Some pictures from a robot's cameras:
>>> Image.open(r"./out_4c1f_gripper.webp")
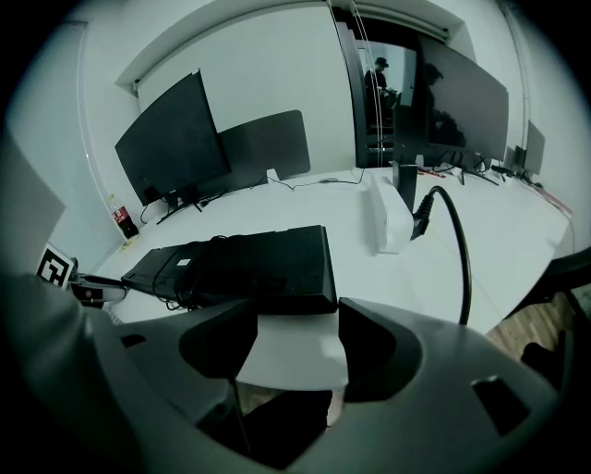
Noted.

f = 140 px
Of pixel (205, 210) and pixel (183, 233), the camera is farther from pixel (205, 210).
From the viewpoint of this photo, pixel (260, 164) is 51.8 centimetres away.
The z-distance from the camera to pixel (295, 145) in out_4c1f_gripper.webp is 47.1 centimetres.
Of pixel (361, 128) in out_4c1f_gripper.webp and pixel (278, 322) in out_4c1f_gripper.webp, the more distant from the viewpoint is pixel (361, 128) in out_4c1f_gripper.webp.
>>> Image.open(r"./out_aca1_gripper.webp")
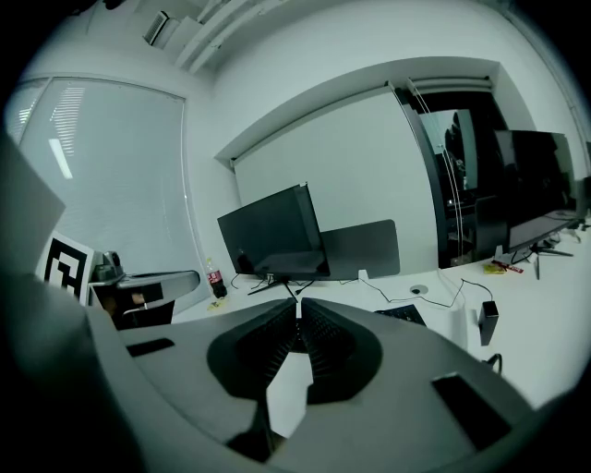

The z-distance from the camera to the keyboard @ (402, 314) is 30.2 centimetres.
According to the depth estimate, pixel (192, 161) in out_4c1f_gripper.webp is 40.2 centimetres from the camera.
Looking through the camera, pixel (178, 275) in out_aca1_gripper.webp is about 12.7 centimetres away.
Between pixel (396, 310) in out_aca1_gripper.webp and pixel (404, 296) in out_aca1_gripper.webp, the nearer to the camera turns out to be pixel (396, 310) in out_aca1_gripper.webp.
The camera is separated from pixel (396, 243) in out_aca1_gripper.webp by 48.5 centimetres.
